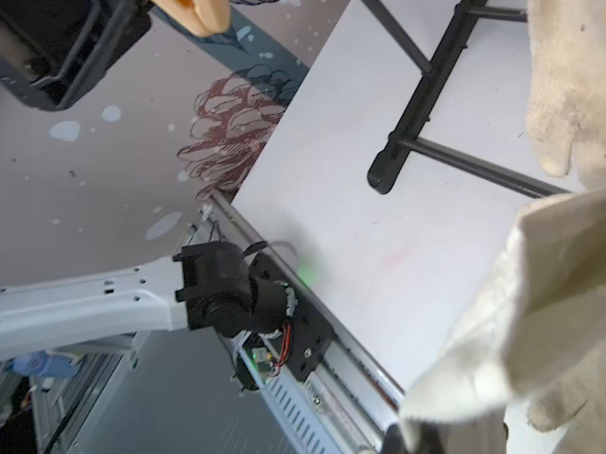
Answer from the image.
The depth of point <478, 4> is 0.515 metres.
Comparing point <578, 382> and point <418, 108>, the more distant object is point <418, 108>.
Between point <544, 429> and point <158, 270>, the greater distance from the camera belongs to point <158, 270>.
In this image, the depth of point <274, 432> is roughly 0.566 metres.
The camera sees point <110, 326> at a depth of 0.507 metres.
